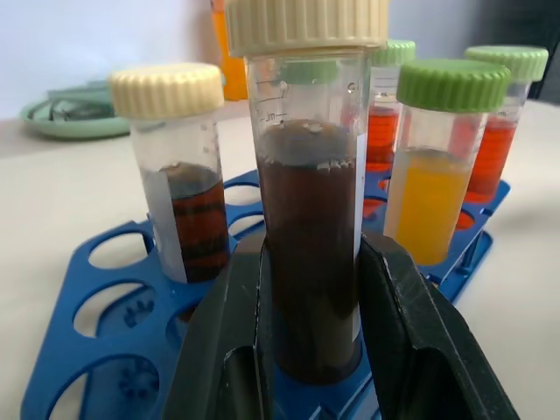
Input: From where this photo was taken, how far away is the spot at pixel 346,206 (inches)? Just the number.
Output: 3.1
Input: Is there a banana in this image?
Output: No.
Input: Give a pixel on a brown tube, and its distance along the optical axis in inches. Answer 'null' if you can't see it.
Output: 311,245, 3.1 inches
